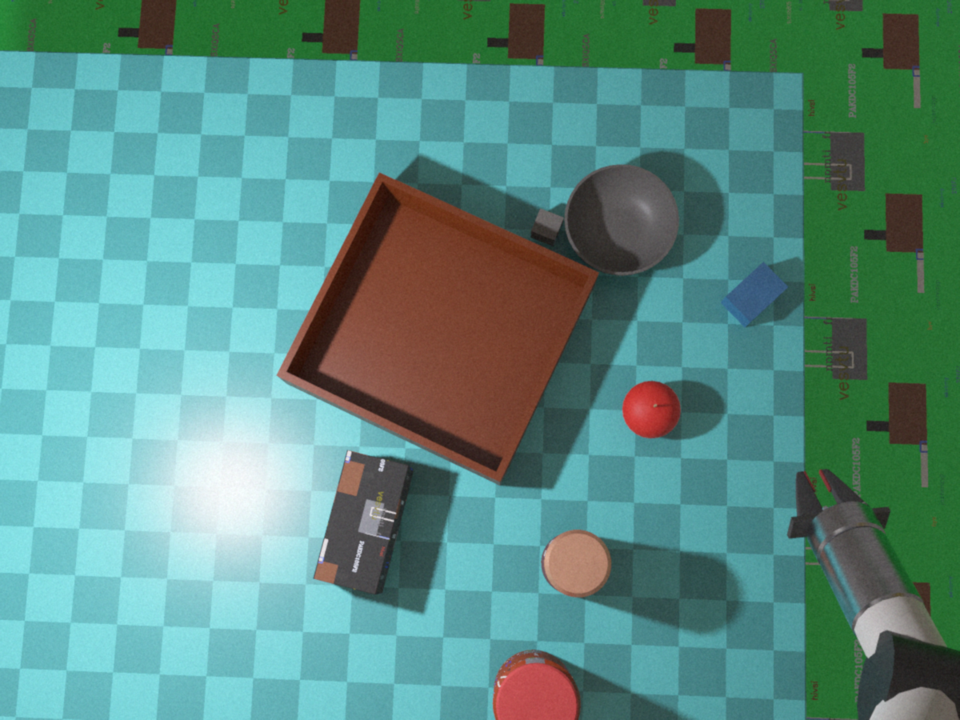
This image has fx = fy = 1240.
how far away is the bowl @ x=622, y=219 from the camera in this shot
Use m. Answer in JSON. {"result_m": 1.40}
how far away is the box @ x=364, y=522 from the camera in this shot
Use m. Answer in JSON. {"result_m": 1.28}
how far away is the block @ x=754, y=294 from the camera in this shot
Use m. Answer in JSON. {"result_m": 1.35}
how far away is the cube @ x=546, y=227 from the camera in this shot
Use m. Answer in JSON. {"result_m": 1.37}
how far away is the spot at x=816, y=423 from the camera in this shot
Use m. Answer in JSON. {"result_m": 2.30}
how far away is the spot at x=362, y=420 from the camera in this shot
Use m. Answer in JSON. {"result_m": 1.37}
If you stretched a string from the block @ x=754, y=294 straight to the bowl @ x=622, y=219, how long would it be in m? Answer in JSON. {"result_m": 0.17}
